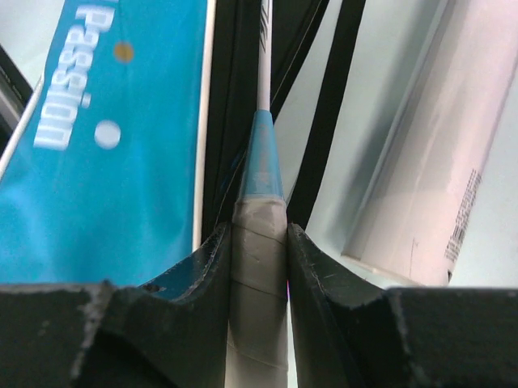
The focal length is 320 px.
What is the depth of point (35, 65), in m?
0.251
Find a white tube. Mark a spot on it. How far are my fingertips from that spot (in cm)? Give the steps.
Where the fingertips would meet: pixel (260, 231), depth: about 14.9 cm
White tube: pixel (409, 234), depth: about 18.1 cm
Ahead = object depth - fingertip depth = 18.1 - 14.9 = 3.2 cm
Right of the fingertips: about 8.5 cm
Down from the fingertips: about 0.5 cm
Straight-line distance = sqrt(ahead^2 + right^2 + down^2) = sqrt(3.2^2 + 8.5^2 + 0.5^2) = 9.1 cm
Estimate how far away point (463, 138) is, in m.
0.189
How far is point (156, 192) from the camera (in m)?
0.166
